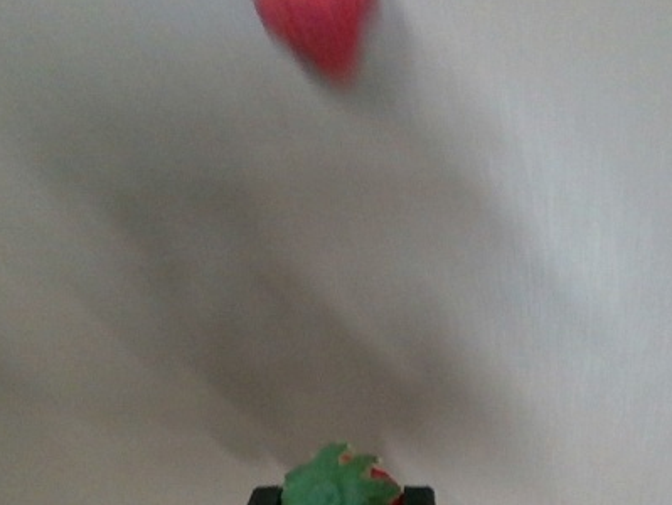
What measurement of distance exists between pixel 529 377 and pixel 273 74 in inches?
4.20

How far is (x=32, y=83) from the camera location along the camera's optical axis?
18.4 centimetres

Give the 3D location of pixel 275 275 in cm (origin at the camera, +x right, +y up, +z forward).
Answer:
(-1.6, -0.6, 18.1)

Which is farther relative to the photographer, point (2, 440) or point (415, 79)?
point (2, 440)

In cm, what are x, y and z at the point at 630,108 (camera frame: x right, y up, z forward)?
(7.6, 3.7, 16.6)

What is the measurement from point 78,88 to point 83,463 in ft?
0.349

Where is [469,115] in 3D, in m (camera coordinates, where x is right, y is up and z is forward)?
(0.035, 0.036, 0.171)

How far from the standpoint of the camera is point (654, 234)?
168mm

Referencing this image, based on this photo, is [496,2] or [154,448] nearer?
[496,2]

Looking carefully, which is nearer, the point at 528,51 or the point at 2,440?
the point at 528,51

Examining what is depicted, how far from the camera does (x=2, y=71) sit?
185 millimetres

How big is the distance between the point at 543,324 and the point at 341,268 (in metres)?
0.057

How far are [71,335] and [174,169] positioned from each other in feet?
0.185

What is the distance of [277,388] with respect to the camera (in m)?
0.185

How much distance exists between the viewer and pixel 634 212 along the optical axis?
0.551 ft

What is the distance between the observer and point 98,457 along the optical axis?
0.631ft

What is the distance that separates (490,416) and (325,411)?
0.047 meters

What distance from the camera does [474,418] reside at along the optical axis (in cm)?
17.8

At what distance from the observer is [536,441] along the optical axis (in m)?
0.177

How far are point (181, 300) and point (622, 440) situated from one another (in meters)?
0.130

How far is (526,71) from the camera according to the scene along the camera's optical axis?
0.169 metres
